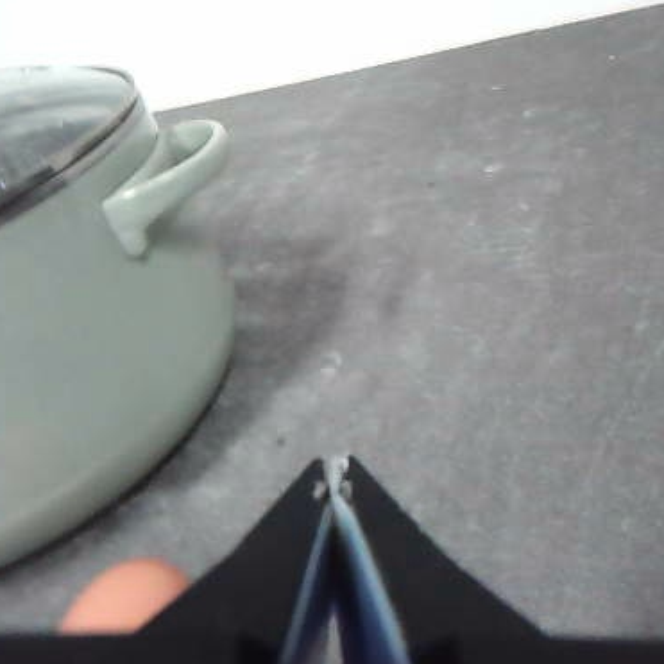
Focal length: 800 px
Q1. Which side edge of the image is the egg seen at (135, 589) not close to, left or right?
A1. right

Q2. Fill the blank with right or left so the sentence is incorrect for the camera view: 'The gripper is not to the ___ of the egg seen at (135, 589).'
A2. right

